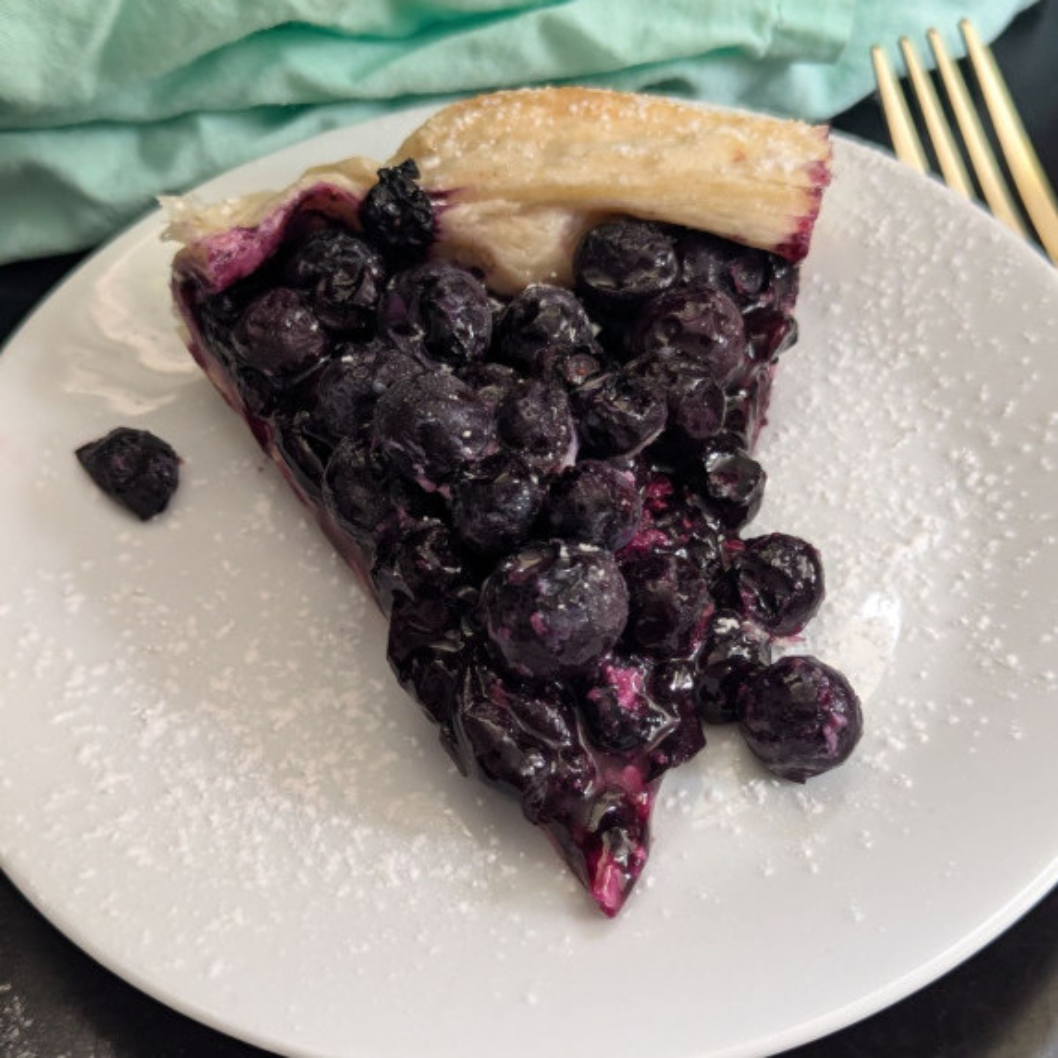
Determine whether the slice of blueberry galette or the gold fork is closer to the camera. the slice of blueberry galette
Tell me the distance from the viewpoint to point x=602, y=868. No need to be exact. around 24 cm
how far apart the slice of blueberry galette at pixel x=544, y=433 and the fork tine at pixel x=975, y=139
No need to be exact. around 12 cm
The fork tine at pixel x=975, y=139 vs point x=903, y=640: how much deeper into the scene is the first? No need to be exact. around 7 cm
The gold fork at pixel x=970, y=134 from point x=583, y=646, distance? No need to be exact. around 14 cm
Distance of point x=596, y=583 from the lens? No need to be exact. around 24 cm
